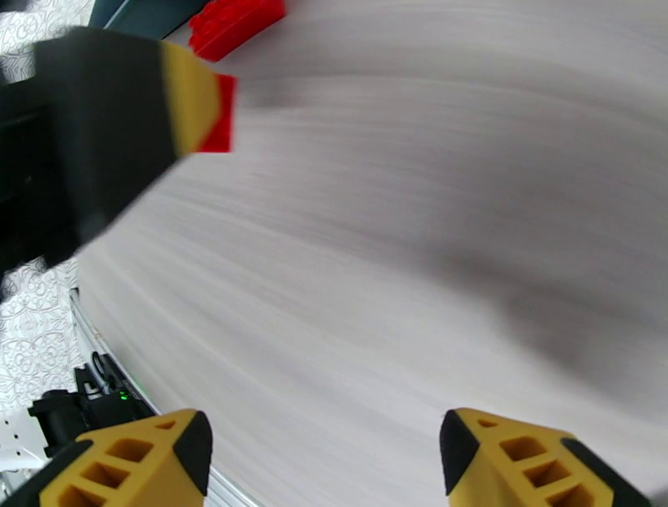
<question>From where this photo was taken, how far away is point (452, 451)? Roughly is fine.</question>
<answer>approximately 8 centimetres</answer>
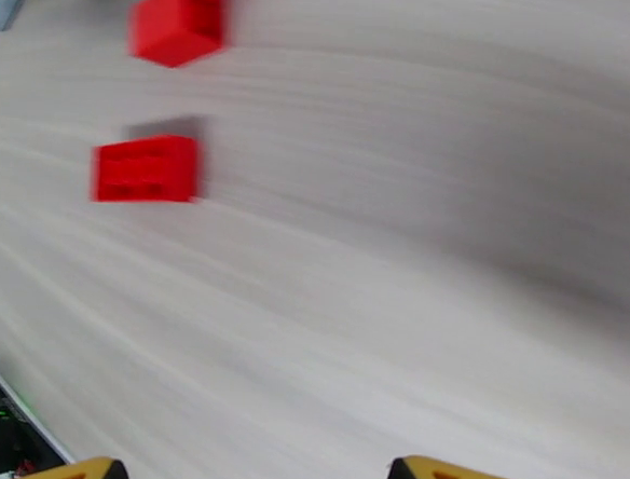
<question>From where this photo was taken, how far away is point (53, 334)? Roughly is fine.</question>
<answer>approximately 29 centimetres</answer>
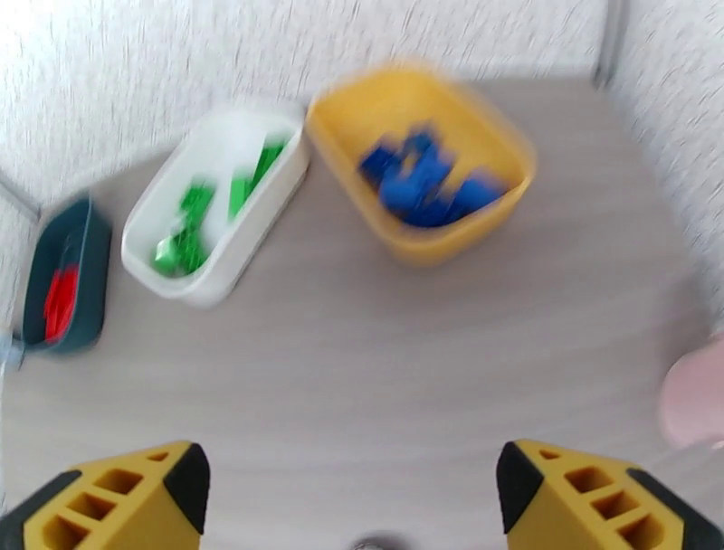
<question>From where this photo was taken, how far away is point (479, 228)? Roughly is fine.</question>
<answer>approximately 32 centimetres</answer>
